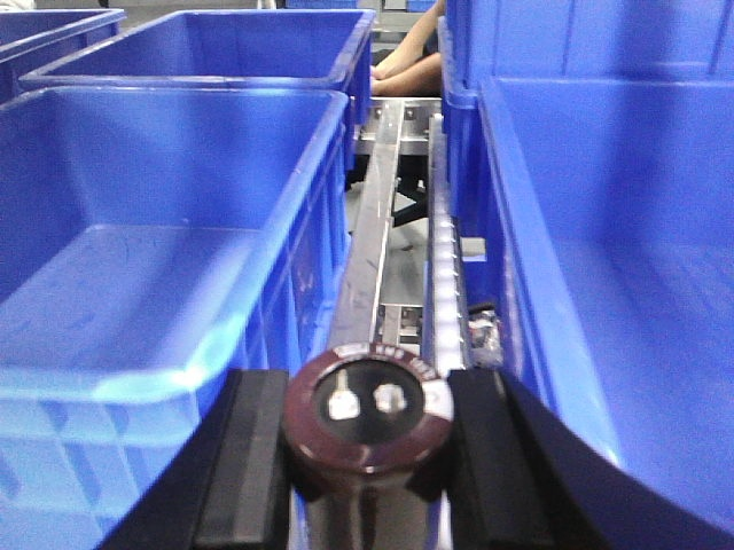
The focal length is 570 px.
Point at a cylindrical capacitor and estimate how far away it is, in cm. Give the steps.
Pixel: (368, 418)
Opposite edges: (289, 446), (443, 446)
Size in pixels = 443 − 289 = 154 px
Actual size ≈ 2.4 cm
Depth = focal length × actual size / size in pixels = 570 × 2.4 / 154 = 8.9 cm
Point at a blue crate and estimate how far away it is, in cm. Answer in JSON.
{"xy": [174, 224], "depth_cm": 66.6}
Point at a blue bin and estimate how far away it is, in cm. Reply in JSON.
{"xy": [613, 171], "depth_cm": 58.7}
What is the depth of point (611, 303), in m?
0.534
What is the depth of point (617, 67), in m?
0.551
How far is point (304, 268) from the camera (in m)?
0.402
